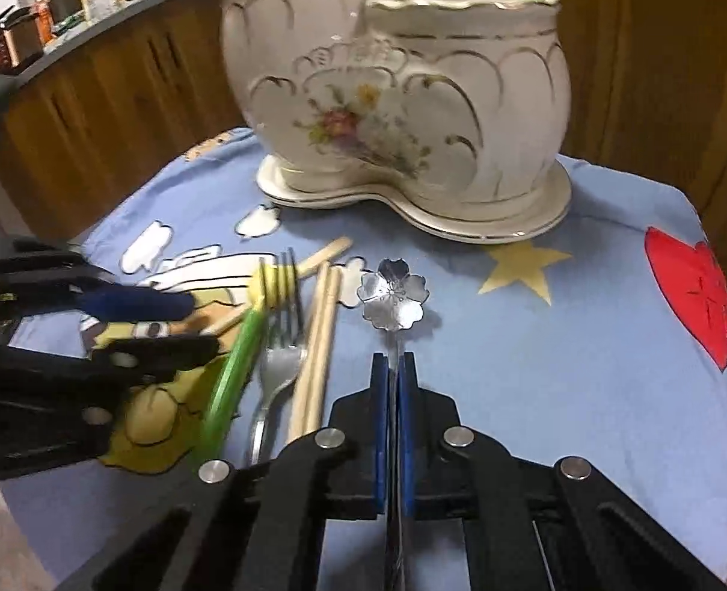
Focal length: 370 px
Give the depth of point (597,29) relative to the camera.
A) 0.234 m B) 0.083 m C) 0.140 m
A) 0.234 m
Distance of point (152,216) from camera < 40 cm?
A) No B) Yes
B) Yes
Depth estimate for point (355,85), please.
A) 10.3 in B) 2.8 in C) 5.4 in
C) 5.4 in
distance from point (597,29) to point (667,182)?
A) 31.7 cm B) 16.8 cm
B) 16.8 cm
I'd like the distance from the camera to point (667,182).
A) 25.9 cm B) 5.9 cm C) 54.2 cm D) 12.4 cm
A) 25.9 cm
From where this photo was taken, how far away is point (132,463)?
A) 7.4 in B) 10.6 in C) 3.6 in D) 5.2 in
D) 5.2 in
